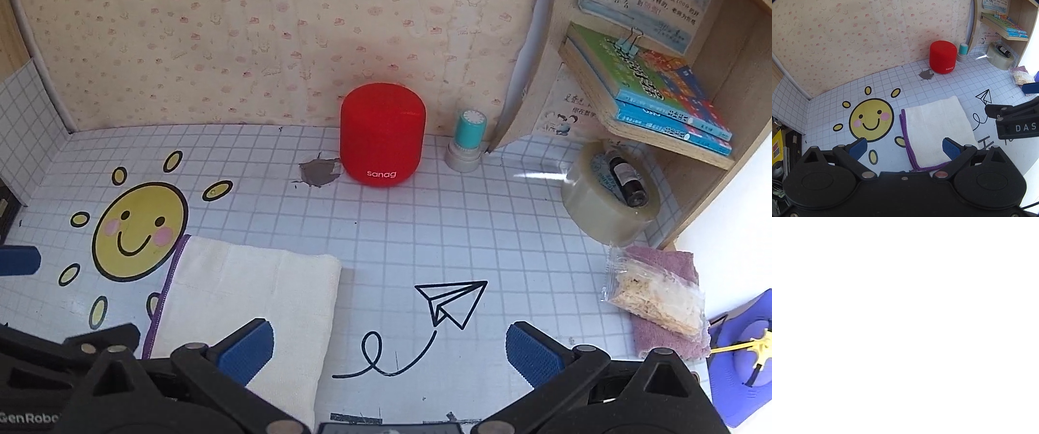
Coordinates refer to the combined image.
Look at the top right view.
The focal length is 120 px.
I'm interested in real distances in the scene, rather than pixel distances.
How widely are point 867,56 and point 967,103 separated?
296 millimetres

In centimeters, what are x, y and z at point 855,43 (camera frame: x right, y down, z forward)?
(-12.6, -17.0, 27.0)

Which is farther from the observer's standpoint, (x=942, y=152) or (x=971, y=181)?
(x=942, y=152)

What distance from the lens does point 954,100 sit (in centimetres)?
27.0

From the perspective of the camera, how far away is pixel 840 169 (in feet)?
0.193

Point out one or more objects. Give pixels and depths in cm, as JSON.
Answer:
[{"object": "cream towel", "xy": [936, 128], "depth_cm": 24.5}]

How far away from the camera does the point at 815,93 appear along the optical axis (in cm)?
35.2

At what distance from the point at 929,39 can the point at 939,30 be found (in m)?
0.044

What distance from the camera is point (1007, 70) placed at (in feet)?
1.062

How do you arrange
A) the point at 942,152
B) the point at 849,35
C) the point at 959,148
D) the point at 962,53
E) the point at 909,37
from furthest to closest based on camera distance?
the point at 962,53, the point at 909,37, the point at 849,35, the point at 942,152, the point at 959,148

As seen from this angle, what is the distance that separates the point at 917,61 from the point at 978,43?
0.777 ft

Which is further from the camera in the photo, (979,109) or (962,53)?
(962,53)

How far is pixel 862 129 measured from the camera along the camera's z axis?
281mm

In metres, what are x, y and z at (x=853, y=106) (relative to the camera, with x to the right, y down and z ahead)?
(-0.137, -0.007, 0.318)

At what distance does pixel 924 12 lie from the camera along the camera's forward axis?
0.241 metres

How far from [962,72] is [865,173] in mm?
375

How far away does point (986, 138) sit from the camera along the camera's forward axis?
232 millimetres

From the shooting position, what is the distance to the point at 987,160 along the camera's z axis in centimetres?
6.3
